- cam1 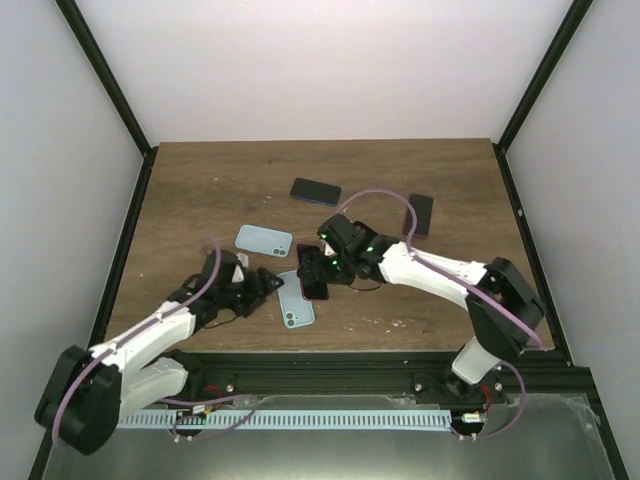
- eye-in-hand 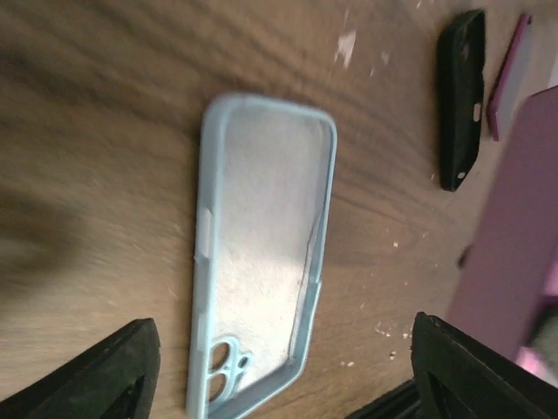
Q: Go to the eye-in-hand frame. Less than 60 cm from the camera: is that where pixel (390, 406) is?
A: yes
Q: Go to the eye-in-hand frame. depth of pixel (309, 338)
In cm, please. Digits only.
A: 21.7
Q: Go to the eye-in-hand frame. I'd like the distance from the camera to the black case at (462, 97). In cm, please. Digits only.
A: 30.8
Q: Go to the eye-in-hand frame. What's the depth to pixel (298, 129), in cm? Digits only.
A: 16.9
